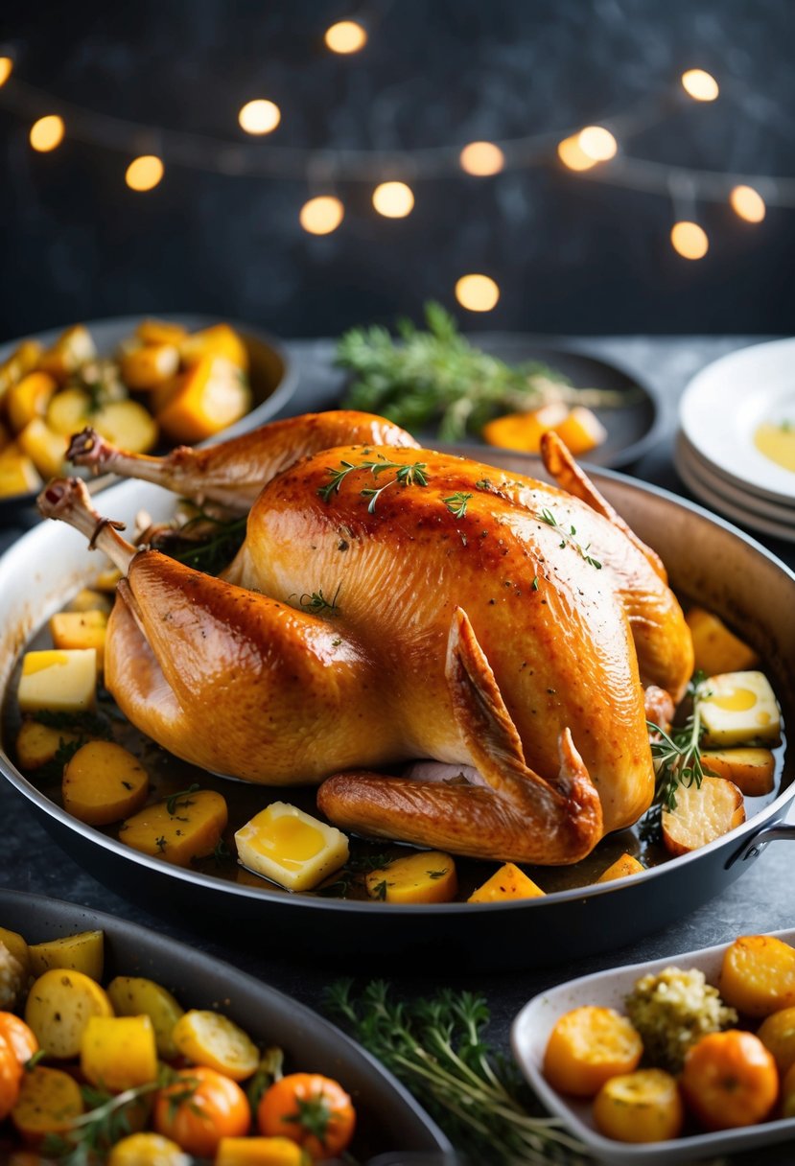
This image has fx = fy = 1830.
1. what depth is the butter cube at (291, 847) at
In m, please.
Approximately 0.994 meters.
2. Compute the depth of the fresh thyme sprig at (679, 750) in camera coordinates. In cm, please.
The depth is 104.6 centimeters.
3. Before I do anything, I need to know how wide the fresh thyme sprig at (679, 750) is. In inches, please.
About 1.1 inches, judging by the image.
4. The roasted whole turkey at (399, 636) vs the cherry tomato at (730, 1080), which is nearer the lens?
The cherry tomato is closer.
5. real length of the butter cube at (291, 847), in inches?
It's about 2.4 inches long.
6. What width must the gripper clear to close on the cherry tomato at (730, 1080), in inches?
I'd estimate 1.7 inches.
